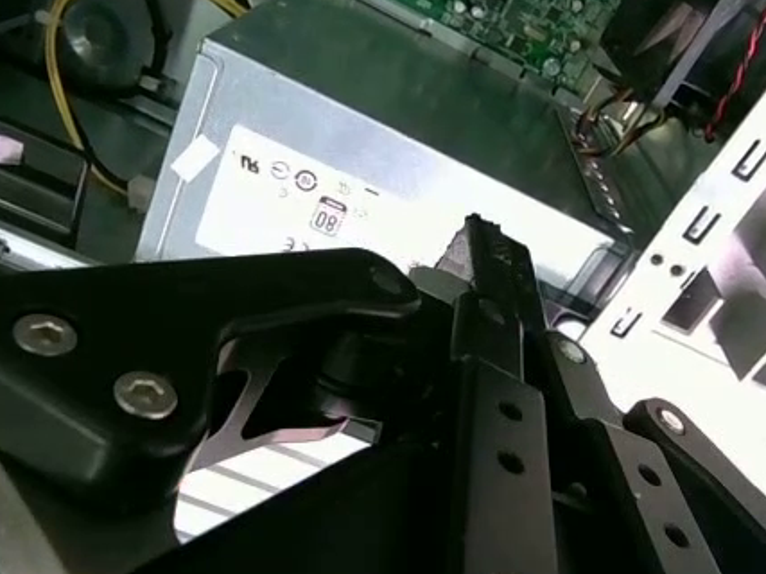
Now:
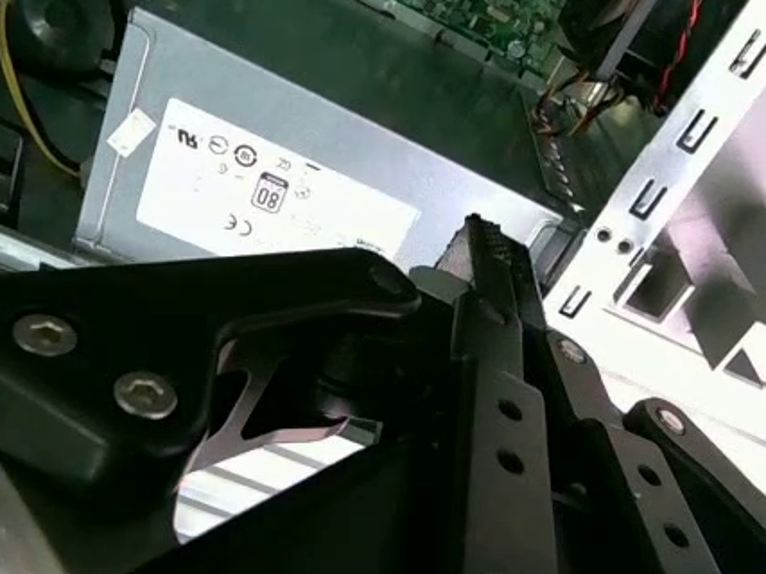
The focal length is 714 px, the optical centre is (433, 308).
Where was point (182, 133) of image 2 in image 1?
[244, 159]
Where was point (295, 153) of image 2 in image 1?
[354, 178]
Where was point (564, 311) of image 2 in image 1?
[614, 331]
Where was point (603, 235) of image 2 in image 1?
[656, 259]
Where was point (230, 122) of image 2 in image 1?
[292, 148]
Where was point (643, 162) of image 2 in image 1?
[698, 189]
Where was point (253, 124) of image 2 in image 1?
[314, 150]
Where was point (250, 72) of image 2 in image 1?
[314, 101]
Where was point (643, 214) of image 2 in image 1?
[696, 239]
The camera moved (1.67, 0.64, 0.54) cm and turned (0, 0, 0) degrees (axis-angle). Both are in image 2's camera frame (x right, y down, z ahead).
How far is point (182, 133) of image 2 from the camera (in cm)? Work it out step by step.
Match in image 1: (244, 159)
Lens distortion: small
With the camera's turn undone = (244, 159) rotated by (0, 0, 0) degrees = (244, 159)
Parallax in x = 244 - 182 = 62 px
Pixels from centre = 244 - 433 = -189 px
Depth = (focal length * move right - pixels from centre * move ahead) / parallax = (714 * 1.67 - (-189) * 0.54) / 62 = (1192.38 - (-102.06)) / 62 = 1294.44 / 62 = 20.9 cm
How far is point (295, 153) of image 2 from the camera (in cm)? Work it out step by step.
Match in image 1: (354, 178)
Lens distortion: small
With the camera's turn undone = (354, 178) rotated by (0, 0, 0) degrees = (354, 178)
Parallax in x = 354 - 295 = 59 px
Pixels from centre = 354 - 433 = -79 px
Depth = (focal length * move right - pixels from centre * move ahead) / parallax = (714 * 1.67 - (-79) * 0.54) / 59 = (1192.38 - (-42.66)) / 59 = 1235.04 / 59 = 20.9 cm
